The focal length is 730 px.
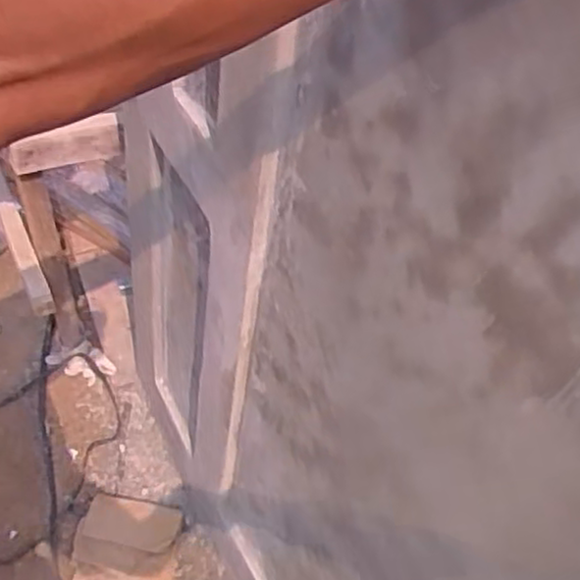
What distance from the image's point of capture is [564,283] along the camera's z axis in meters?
0.392

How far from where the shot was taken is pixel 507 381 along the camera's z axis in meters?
0.458

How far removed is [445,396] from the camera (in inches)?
20.42

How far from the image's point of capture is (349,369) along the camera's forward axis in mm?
638

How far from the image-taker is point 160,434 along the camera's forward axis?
4.318 feet

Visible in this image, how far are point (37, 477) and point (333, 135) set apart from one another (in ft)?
3.144

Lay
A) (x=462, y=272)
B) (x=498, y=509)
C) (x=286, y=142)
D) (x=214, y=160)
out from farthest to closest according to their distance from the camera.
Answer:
(x=214, y=160) → (x=286, y=142) → (x=498, y=509) → (x=462, y=272)

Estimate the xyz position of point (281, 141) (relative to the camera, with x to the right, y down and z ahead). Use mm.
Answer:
(-8, -123, 598)

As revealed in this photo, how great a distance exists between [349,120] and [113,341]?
3.455 ft

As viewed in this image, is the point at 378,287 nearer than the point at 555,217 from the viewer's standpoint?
No

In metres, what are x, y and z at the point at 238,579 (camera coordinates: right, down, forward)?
(-0.084, 0.467, 1.197)

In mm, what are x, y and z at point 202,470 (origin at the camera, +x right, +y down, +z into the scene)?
(-137, 281, 1142)

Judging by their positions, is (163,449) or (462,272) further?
(163,449)

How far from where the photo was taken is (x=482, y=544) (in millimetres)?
550

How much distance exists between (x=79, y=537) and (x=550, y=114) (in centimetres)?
108.0

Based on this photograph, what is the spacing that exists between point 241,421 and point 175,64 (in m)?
0.716

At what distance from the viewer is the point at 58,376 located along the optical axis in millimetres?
1347

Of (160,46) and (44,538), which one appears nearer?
(160,46)

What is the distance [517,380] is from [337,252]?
0.628 ft

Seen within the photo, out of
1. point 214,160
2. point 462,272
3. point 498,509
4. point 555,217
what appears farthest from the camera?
point 214,160

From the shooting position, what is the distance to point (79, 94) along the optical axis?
9.64 inches

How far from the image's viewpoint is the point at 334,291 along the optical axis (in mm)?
620

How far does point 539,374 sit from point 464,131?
14.7 cm
